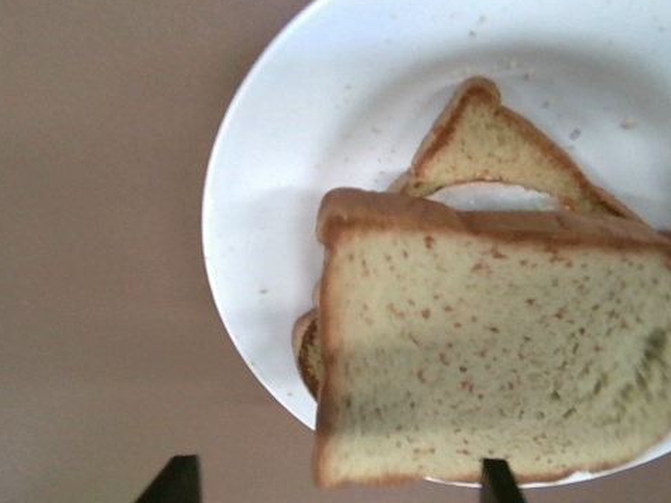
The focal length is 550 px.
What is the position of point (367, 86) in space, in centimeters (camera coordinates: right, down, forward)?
(1.1, -5.4, 18.4)

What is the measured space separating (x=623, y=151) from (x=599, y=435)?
0.103 metres

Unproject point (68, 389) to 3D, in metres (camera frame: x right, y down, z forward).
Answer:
(-0.146, 0.076, 0.308)

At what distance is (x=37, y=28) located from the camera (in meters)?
0.220

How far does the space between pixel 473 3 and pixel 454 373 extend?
0.376ft

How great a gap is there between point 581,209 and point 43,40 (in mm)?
211

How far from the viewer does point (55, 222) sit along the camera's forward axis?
0.259 metres

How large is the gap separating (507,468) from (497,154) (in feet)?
0.334

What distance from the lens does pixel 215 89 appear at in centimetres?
21.7

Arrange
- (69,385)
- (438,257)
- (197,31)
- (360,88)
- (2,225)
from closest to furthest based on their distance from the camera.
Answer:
(438,257) < (360,88) < (197,31) < (2,225) < (69,385)

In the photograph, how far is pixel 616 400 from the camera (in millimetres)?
179

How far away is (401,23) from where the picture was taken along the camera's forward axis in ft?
0.548

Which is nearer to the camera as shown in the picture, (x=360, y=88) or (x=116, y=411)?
(x=360, y=88)

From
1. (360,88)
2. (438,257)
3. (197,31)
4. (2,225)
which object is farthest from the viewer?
(2,225)

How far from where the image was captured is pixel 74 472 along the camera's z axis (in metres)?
0.342

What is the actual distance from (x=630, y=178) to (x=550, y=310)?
0.220 ft

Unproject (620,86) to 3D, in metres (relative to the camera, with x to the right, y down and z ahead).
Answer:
(0.095, -0.055, 0.176)

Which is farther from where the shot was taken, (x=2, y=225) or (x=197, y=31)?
(x=2, y=225)

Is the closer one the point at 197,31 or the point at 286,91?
the point at 286,91

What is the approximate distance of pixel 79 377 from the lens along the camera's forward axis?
30.3 centimetres

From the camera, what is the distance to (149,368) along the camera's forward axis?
291mm

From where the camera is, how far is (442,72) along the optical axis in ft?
0.599

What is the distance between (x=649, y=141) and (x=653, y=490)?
19.4cm
